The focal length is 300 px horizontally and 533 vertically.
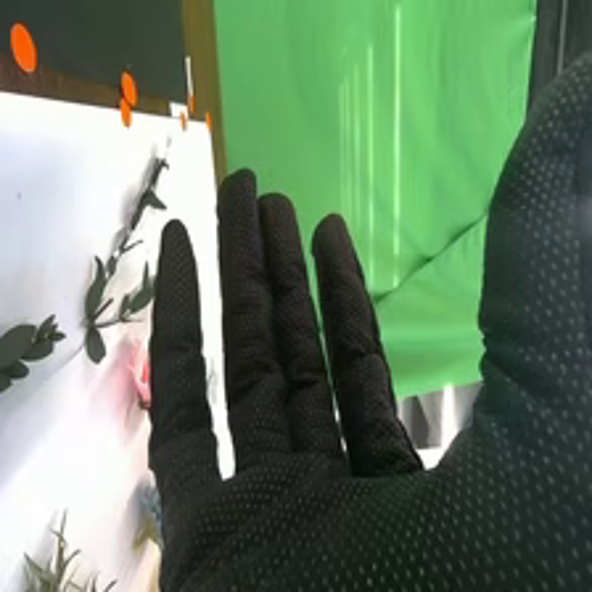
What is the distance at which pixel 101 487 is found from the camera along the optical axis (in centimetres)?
19.4

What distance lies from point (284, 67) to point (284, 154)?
19.9 centimetres

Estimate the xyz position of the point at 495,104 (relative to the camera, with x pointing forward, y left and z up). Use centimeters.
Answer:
(130.3, -86.5, 47.0)

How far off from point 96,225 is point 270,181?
1.130m

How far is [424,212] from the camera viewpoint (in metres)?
1.341

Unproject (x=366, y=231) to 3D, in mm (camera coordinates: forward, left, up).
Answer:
(1345, -302, 159)

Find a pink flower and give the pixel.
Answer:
(141, 376)

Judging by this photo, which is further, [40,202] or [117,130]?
[117,130]

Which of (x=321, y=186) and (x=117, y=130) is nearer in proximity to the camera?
(x=117, y=130)

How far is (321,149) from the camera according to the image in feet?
4.205

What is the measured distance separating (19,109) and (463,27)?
148.5 cm

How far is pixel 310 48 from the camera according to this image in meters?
1.230

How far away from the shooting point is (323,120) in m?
1.266

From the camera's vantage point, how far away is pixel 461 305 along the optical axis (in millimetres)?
1396

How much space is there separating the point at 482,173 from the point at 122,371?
4.939 feet

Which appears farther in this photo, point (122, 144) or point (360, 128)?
point (360, 128)

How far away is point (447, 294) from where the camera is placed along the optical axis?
1.394 m

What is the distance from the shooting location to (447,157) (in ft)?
4.303
